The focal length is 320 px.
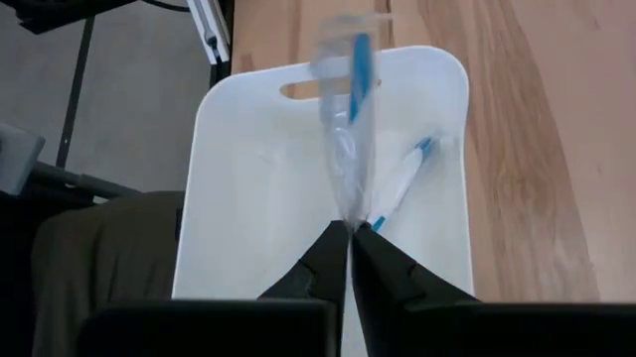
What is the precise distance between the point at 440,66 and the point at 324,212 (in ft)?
0.38

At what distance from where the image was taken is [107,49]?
1.58m

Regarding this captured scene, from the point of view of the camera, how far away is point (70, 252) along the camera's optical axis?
47.4 cm

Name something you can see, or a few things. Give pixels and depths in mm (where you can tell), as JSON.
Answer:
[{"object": "clear-wrapped blue toothbrush", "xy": [350, 118]}, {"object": "white bin", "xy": [243, 198], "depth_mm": 206}]

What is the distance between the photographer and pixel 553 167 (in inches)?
7.41

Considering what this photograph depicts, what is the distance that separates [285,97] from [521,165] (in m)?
0.15

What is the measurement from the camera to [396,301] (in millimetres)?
61

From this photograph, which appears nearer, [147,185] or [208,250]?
[208,250]

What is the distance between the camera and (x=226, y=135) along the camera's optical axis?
18.8cm

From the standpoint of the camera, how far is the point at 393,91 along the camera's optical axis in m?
0.17

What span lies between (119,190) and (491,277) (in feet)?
2.60

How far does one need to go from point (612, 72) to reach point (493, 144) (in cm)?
7.8

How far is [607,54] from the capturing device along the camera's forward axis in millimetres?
194

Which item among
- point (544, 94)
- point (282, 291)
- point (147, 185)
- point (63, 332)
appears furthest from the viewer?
point (147, 185)

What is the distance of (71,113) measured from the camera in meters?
1.54

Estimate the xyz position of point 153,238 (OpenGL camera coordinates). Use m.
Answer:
(-0.231, -0.083, -0.452)

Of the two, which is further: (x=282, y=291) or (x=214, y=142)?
(x=214, y=142)

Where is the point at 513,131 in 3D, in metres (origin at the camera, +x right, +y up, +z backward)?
(0.122, 0.030, -0.200)
